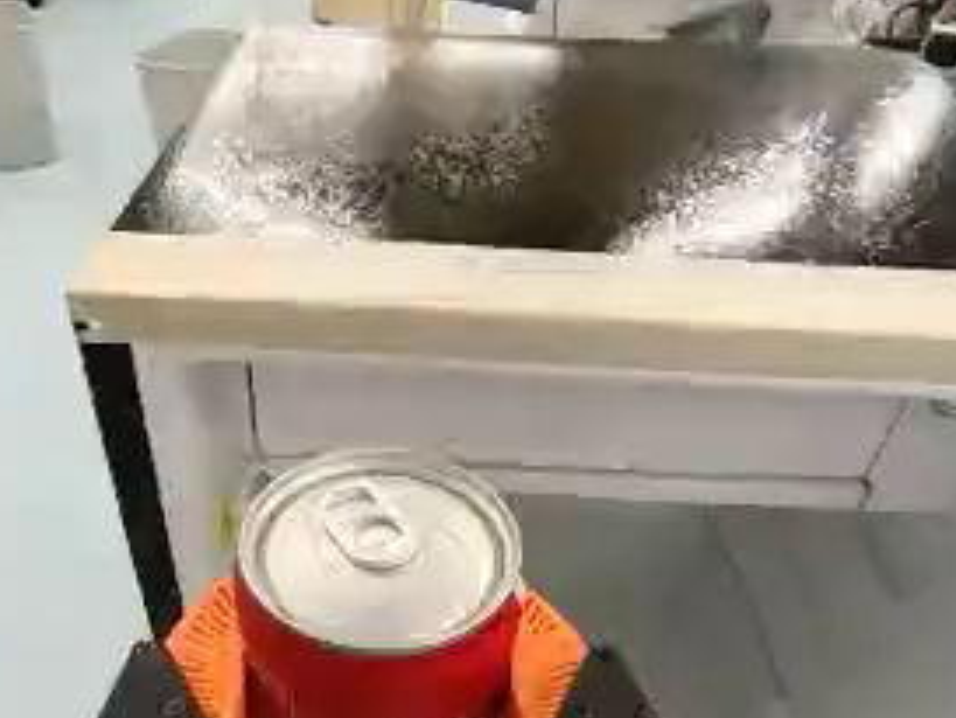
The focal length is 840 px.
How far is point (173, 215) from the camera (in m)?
0.372
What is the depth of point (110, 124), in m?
2.715
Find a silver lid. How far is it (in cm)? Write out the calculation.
Position in the image: (379, 551)
Opposite edges: (239, 553), (520, 553)
Span in the image = 520 - 239 = 281 px
Real span ≈ 5.9 cm
Distance = focal length · real span / span in the image = 840 · 5.9 / 281 = 17.6 cm
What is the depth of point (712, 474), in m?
0.378
